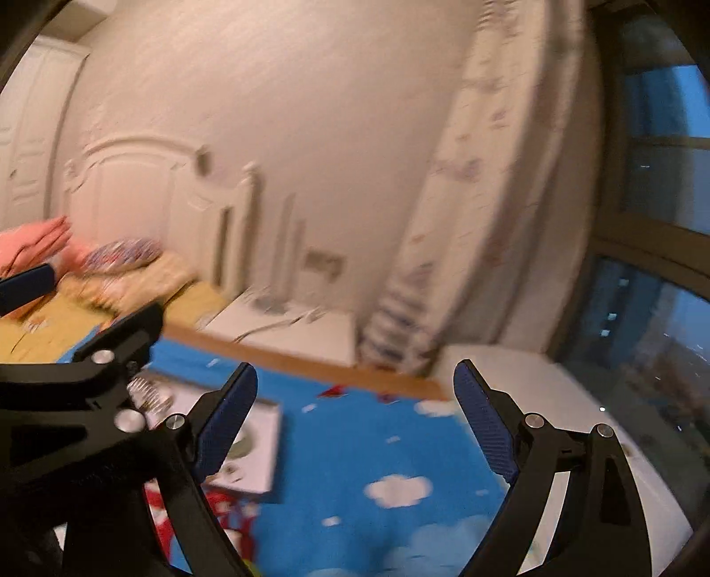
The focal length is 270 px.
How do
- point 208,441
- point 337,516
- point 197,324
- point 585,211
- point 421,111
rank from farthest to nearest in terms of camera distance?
point 421,111 → point 197,324 → point 585,211 → point 337,516 → point 208,441

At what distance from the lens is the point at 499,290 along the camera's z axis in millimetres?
669

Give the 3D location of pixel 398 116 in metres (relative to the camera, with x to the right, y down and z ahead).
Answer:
(0.174, -0.742, 0.964)

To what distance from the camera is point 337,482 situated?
306 millimetres

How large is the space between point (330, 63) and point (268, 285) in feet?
3.451

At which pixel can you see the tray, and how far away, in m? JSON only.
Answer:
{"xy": [266, 444], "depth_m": 0.334}

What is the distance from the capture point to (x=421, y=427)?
445 millimetres

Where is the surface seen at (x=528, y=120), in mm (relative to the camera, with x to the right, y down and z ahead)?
(368, -370, 414)

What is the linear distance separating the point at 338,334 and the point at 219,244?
2.160 feet

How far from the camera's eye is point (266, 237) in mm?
1128

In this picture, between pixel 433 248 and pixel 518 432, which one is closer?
pixel 518 432

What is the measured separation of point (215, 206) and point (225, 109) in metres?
0.469

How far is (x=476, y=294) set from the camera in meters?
0.636

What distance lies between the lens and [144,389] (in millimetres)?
328

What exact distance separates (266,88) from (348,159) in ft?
1.703

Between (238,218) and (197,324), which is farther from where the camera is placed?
(238,218)

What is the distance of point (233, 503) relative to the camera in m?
0.229

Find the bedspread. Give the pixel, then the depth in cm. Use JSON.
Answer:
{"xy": [355, 466], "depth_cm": 33.9}

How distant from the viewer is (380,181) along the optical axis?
106.2cm
